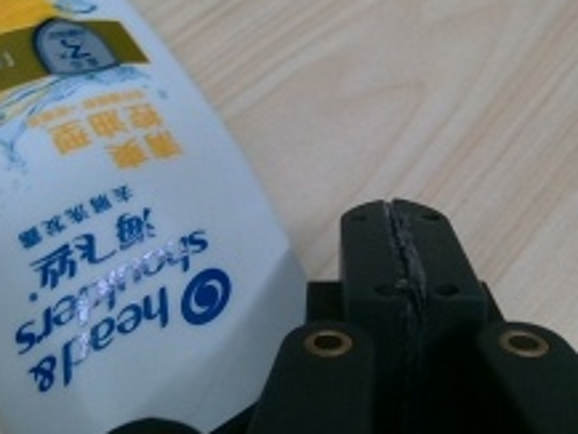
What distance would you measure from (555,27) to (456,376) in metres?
0.131

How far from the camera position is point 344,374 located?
6.5 cm

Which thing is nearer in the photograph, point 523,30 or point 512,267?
point 512,267

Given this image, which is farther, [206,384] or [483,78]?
[483,78]

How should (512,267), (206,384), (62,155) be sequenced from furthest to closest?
(512,267)
(62,155)
(206,384)

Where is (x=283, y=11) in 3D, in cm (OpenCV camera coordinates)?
(-0.1, -5.8, 16.4)

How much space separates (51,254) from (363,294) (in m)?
0.058

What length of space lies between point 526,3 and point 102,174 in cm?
13.4

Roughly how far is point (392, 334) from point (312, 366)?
1.5 centimetres

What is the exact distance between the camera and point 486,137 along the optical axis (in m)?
0.150

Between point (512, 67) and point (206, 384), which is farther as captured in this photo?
point (512, 67)

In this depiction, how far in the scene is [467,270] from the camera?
0.270ft

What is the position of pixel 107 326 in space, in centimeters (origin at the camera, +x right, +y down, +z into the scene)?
(-3.1, 1.9, 10.2)

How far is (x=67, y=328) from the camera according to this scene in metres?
0.102

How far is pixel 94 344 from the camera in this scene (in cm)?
10.2

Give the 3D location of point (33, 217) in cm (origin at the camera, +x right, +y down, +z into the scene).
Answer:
(-4.5, 0.0, 10.6)

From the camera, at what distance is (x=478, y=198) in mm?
143

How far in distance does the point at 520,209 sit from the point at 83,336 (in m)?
0.104

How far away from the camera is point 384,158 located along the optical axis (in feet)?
0.479

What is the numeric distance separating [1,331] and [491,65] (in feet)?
0.445

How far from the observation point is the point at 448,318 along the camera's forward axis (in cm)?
7.6

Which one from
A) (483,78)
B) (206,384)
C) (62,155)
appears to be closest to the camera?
(206,384)

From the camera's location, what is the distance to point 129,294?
4.09 inches
